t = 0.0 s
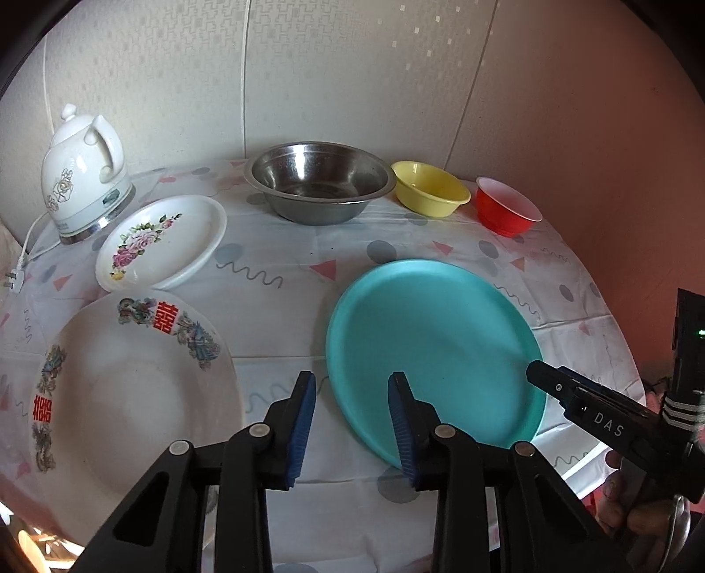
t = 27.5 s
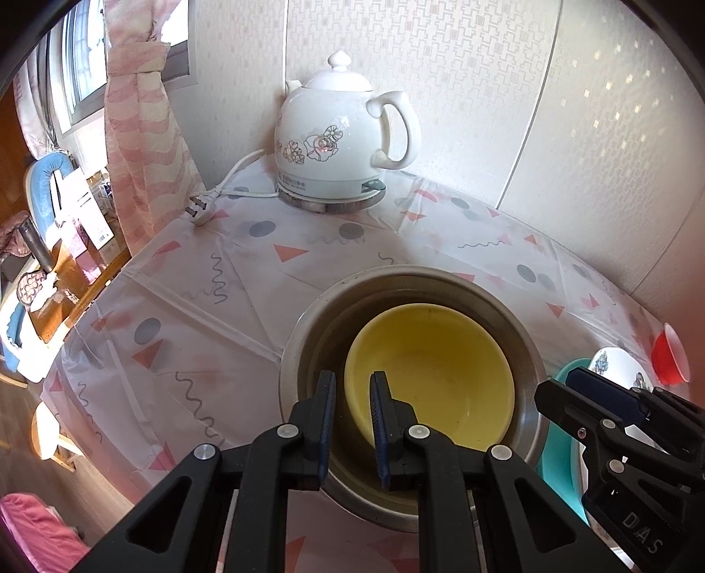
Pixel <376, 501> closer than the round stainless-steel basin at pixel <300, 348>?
Yes.
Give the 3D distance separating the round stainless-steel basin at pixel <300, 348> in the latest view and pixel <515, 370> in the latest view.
15.1 cm.
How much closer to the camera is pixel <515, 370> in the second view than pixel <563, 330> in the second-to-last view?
9.0 cm.
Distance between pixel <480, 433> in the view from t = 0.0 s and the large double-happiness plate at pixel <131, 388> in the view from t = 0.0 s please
26.9 cm.
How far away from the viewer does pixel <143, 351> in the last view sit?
18.7 cm.
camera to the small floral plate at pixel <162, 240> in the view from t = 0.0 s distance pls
24.4 cm.
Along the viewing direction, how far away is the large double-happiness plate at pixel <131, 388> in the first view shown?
14.8 cm.
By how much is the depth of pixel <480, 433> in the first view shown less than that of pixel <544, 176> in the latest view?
13.1 cm.
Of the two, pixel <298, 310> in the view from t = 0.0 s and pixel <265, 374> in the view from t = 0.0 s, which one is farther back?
Pixel <298, 310> in the view from t = 0.0 s.
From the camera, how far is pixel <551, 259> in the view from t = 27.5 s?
32.1 cm.
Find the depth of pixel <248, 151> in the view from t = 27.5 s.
46.1 cm.
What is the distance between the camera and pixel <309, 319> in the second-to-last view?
21.6 cm.
